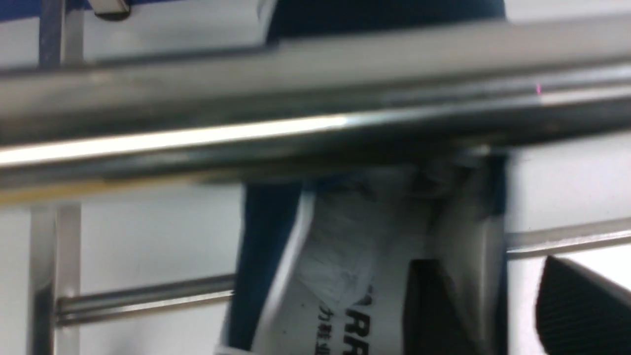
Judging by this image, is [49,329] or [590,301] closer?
[590,301]

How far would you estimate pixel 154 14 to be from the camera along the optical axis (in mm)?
276

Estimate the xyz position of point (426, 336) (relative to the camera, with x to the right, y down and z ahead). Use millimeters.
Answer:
(21, 29, 85)

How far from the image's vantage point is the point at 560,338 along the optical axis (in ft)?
0.35

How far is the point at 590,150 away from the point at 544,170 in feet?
0.10

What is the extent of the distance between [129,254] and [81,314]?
0.07 m

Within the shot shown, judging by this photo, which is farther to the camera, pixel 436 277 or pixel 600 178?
pixel 600 178

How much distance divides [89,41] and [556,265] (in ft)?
0.91

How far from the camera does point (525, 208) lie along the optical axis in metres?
0.25

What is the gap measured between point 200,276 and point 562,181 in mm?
207

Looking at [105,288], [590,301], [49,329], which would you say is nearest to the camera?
[590,301]

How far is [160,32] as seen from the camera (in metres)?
0.27

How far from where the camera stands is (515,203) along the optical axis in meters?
0.25

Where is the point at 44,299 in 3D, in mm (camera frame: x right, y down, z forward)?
(-96, 41, 157)

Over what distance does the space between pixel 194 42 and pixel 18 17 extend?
0.11m

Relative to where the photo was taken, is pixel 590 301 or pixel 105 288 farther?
pixel 105 288

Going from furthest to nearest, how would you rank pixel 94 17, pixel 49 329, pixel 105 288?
1. pixel 94 17
2. pixel 105 288
3. pixel 49 329

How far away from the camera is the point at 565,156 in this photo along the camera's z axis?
256 millimetres

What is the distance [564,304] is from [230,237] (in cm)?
17.1

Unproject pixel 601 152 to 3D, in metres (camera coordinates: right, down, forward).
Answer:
(0.164, -0.018, 0.258)

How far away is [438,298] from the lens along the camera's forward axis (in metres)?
0.10

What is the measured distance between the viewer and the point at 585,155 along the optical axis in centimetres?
25.7

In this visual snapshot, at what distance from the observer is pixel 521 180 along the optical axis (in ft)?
0.82
